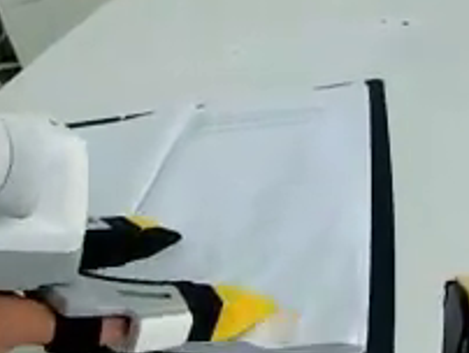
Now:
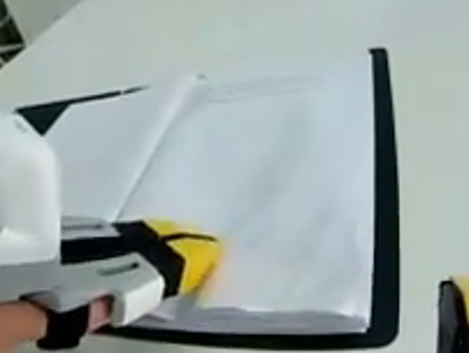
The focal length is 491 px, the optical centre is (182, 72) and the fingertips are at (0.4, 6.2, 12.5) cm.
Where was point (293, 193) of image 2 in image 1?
[293, 223]
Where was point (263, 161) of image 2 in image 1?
[263, 191]
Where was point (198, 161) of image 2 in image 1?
[198, 189]
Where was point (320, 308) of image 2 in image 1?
[319, 335]
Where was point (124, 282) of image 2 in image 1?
[145, 306]
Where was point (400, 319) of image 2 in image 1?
[395, 344]
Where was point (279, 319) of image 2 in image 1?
[279, 345]
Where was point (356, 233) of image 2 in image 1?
[354, 262]
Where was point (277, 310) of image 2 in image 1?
[277, 336]
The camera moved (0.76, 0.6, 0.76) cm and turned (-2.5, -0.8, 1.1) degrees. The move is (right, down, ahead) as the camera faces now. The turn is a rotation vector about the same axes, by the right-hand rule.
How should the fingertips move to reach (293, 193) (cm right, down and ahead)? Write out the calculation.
Match in image 1: (293, 223)
Lens distortion: too large to triangulate
Estimated depth ≈ 31.3 cm
Right of the camera ≈ 7.4 cm
Down from the camera ≈ 8.0 cm
From the fingertips = (right, down, depth) − fingertips = (7.4, 8.0, 31.3) − (0.4, 6.2, 12.5) = (7.0, 1.8, 18.8) cm
Between the fingers? no
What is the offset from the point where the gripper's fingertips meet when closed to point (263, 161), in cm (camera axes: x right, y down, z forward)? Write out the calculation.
Match in image 1: (263, 191)
Lens distortion: small
Without the rotation = (263, 191) rotated by (2.5, 0.8, -1.1) degrees = (271, 167)
Parallax in x = 271 − 263 = 8 px, too small to triangulate
Estimated depth ≈ 35.7 cm
Right of the camera ≈ 6.0 cm
Down from the camera ≈ 6.6 cm
From the fingertips = (right, down, depth) − fingertips = (6.0, 6.6, 35.7) − (0.4, 6.2, 12.5) = (5.6, 0.4, 23.2) cm
Between the fingers? no
